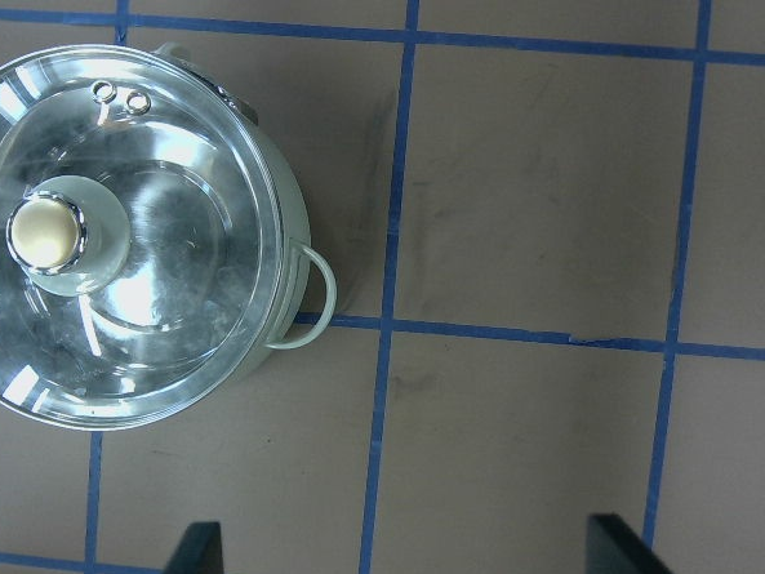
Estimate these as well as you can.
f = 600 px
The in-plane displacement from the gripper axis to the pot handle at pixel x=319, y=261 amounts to 0.036 m left and 0.069 m up.
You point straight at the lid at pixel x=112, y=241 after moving 0.151 m left and 0.080 m up.
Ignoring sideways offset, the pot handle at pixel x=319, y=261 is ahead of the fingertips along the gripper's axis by 0.236 m.
